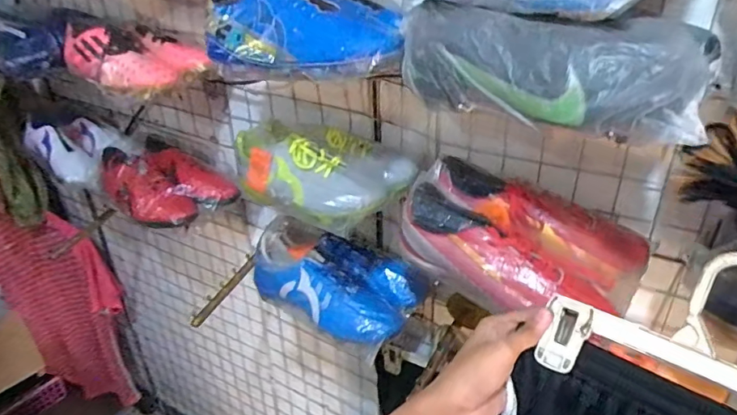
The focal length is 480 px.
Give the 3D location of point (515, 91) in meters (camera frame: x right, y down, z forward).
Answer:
(0.130, -0.102, 0.421)

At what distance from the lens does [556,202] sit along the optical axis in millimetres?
562

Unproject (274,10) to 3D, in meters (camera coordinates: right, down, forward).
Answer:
(-0.103, -0.218, 0.553)

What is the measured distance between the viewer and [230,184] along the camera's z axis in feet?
2.957

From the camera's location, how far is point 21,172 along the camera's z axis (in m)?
1.292

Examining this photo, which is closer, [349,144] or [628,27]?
[628,27]

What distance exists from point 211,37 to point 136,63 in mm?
242

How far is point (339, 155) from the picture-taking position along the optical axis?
0.656 m

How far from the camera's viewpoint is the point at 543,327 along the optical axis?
40.1 cm

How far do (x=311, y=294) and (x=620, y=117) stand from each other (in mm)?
484

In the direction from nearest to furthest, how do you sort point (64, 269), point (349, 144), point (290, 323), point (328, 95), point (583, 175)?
point (583, 175) < point (349, 144) < point (328, 95) < point (290, 323) < point (64, 269)

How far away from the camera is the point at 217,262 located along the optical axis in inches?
46.33

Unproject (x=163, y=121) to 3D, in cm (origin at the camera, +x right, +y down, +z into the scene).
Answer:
(-42.4, -17.8, 104.6)

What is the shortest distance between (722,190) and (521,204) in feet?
0.661

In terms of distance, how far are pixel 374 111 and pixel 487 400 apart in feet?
1.567

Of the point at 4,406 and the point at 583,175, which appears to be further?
the point at 4,406

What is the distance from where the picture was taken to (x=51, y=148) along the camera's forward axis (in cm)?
103.3

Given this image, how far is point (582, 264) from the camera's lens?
513mm

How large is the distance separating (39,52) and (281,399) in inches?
37.40

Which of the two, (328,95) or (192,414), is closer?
(328,95)

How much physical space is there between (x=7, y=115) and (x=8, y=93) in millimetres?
76

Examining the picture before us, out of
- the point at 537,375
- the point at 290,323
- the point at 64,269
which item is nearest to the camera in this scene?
the point at 537,375

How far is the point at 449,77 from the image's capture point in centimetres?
46.9
